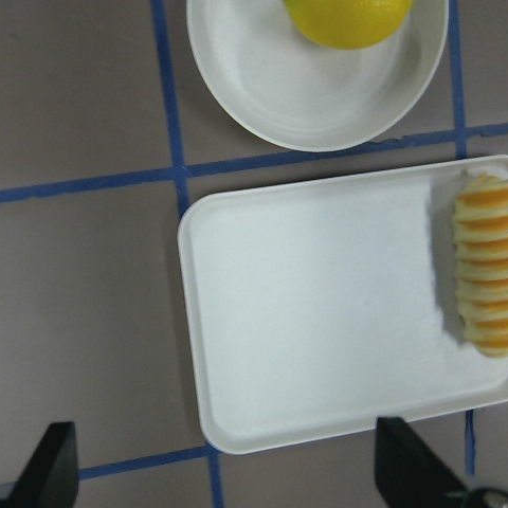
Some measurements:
Query: tell me up or down in the wrist image to point at the bread at 488,206
Format: JSON
Result: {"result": "up"}
Query: Tell me whether the jaws would still fall short of the bread at 488,206 once pushed 100 mm along their axis. Format: JSON
Result: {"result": true}
